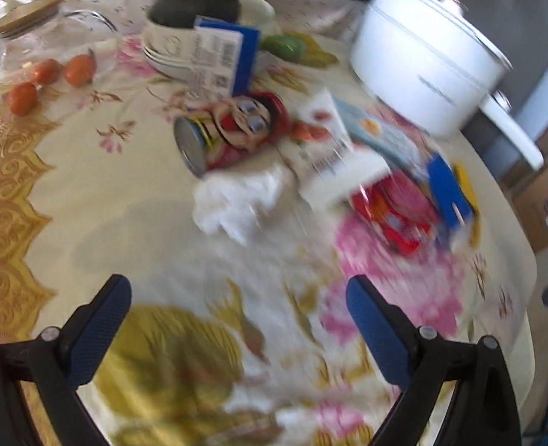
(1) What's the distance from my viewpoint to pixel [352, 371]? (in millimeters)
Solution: roughly 164 mm
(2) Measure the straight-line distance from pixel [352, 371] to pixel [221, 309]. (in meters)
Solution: roughly 0.106 m
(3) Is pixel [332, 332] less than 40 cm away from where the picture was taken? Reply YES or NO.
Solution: YES
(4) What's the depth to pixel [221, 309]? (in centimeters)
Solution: roughly 16.4 cm
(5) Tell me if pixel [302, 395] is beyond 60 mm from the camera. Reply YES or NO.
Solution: YES
